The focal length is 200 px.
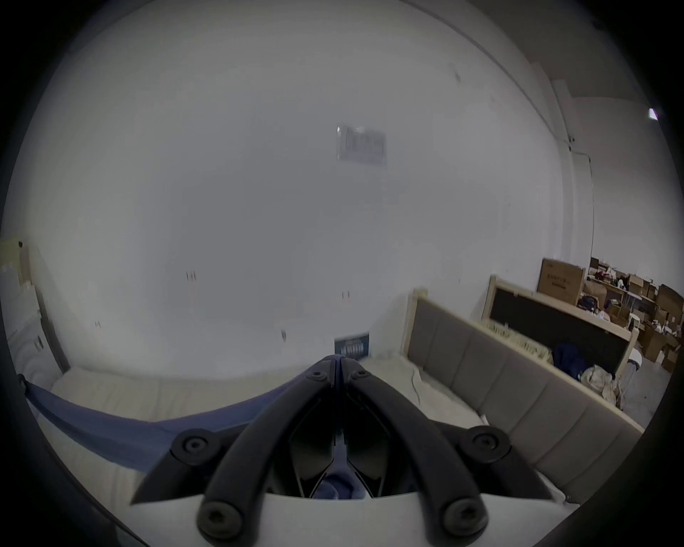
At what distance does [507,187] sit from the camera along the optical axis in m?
1.117

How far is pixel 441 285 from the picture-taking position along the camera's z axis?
1.031m

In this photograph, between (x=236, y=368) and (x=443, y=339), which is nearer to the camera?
(x=443, y=339)

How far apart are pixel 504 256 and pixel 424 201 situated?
0.989 metres

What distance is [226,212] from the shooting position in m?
0.608

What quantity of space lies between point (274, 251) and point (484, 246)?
1.253 metres

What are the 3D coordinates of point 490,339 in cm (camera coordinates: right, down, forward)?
(46.6, 20.6, 50.5)

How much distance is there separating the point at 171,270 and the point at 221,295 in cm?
22.1

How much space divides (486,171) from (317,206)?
1.148 metres

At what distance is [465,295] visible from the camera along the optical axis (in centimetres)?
114.6

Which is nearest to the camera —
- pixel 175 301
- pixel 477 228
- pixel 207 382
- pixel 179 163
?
pixel 179 163

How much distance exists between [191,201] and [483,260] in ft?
5.249

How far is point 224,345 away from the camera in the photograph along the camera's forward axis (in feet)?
2.307

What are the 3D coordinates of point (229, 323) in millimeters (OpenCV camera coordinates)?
(-438, 192, 694)

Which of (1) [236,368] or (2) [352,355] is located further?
(2) [352,355]

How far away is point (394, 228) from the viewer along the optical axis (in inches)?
33.30

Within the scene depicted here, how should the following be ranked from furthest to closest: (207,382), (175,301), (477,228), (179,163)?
1. (477,228)
2. (207,382)
3. (175,301)
4. (179,163)

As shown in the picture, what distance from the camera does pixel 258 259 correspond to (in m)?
0.685

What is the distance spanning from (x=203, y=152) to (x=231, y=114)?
0.584 ft

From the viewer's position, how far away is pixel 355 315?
2.886 feet

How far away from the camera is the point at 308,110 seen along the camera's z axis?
0.605 metres

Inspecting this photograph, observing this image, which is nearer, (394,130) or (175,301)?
(175,301)

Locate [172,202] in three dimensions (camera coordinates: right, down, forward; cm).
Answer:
(-60.1, -25.3, 52.3)
